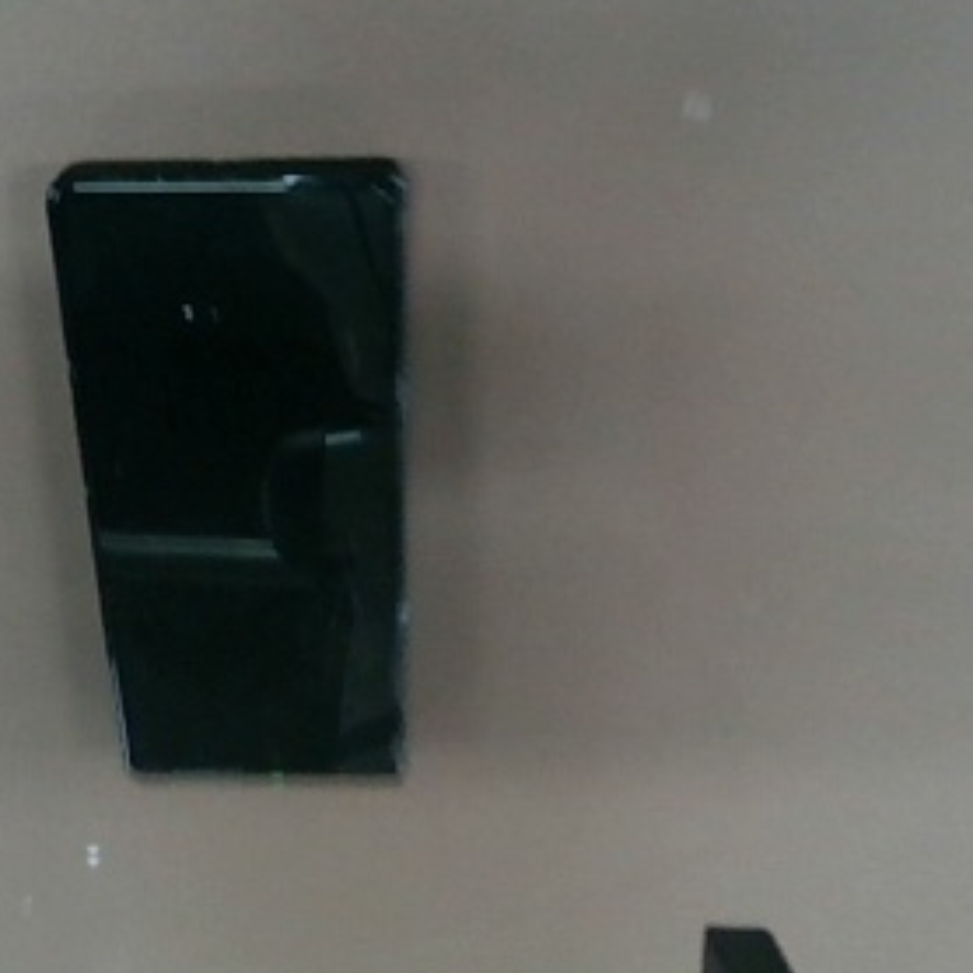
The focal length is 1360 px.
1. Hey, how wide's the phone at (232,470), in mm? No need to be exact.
71
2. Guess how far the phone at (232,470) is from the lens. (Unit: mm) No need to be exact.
300
